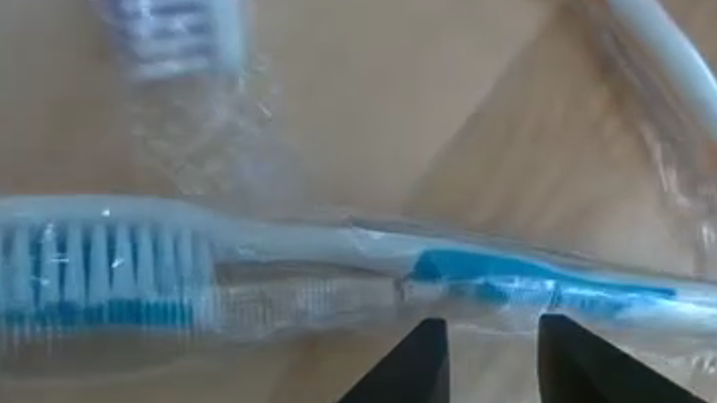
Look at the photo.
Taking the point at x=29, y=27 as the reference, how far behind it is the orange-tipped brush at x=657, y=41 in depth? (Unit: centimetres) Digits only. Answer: 4
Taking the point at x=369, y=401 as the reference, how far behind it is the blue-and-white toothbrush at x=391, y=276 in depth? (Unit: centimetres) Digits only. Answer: 4
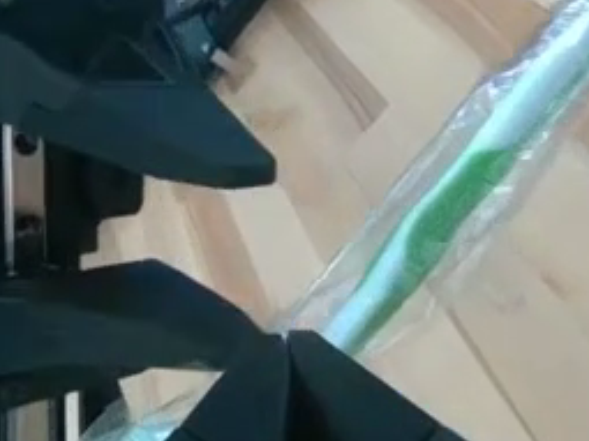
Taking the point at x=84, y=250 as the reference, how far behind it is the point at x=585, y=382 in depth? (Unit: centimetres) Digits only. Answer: 10
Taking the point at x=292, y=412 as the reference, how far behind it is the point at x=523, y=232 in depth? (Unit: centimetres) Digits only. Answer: 26
